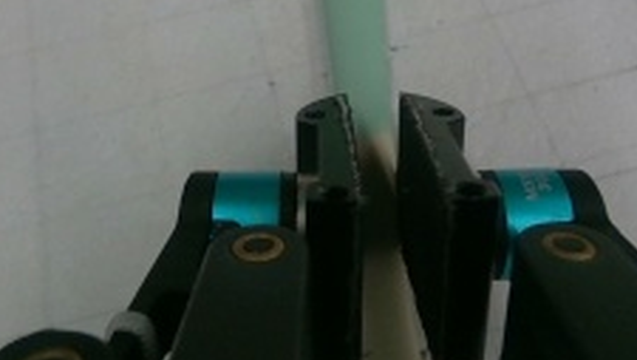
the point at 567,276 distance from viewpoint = 6.3 cm.
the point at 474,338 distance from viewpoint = 7.8 cm.
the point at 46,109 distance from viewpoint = 12.3 cm.
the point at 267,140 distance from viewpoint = 11.8 cm.
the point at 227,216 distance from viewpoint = 7.8 cm.
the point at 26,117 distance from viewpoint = 12.2 cm.
